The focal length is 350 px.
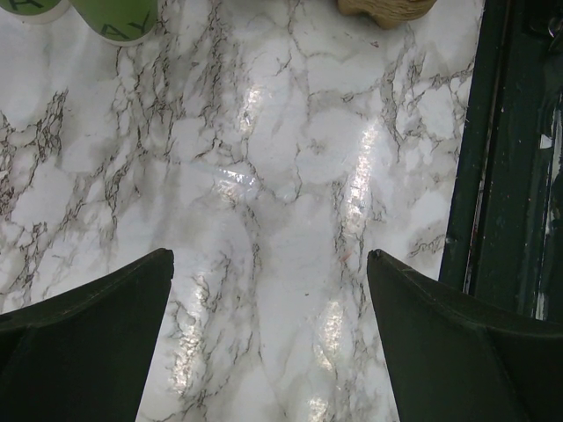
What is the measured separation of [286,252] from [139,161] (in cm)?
15.6

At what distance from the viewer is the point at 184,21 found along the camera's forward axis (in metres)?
0.335

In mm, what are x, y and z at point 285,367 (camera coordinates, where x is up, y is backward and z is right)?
(-130, -294, 1)

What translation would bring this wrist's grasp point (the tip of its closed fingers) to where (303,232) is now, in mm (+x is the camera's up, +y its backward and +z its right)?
(3, -165, 24)

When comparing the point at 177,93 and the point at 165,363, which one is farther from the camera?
the point at 177,93

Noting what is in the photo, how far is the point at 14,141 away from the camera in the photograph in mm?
300

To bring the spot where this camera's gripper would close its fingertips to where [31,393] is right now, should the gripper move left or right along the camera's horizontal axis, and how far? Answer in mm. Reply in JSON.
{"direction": "left", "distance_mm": 43}

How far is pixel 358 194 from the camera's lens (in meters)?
0.325

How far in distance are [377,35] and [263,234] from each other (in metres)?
0.239

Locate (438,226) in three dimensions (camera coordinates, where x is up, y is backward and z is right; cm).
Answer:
(-1.1, -32.8, 14.8)

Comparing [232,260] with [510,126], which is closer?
[232,260]

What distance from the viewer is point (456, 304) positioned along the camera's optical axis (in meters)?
0.088

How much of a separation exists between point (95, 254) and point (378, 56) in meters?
0.330

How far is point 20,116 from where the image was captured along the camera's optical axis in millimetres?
304

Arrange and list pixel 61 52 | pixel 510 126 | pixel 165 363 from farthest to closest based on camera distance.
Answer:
pixel 510 126 → pixel 61 52 → pixel 165 363

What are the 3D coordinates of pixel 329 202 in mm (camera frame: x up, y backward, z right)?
(12, -321, 42)

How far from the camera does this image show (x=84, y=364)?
84 mm

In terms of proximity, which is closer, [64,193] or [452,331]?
[452,331]

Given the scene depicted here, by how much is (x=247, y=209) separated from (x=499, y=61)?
0.316 meters

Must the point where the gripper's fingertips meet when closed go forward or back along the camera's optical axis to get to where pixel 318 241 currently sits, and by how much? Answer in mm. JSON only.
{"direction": "forward", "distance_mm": 165}

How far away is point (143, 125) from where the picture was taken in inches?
12.38

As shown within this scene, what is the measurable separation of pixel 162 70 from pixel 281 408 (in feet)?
1.058

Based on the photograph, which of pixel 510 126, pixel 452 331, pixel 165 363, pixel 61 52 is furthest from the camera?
pixel 510 126

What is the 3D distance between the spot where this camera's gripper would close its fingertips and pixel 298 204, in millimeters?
172

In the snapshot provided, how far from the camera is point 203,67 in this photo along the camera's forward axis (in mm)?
330

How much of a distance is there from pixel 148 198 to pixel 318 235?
0.509 ft

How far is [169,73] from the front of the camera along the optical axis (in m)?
0.325
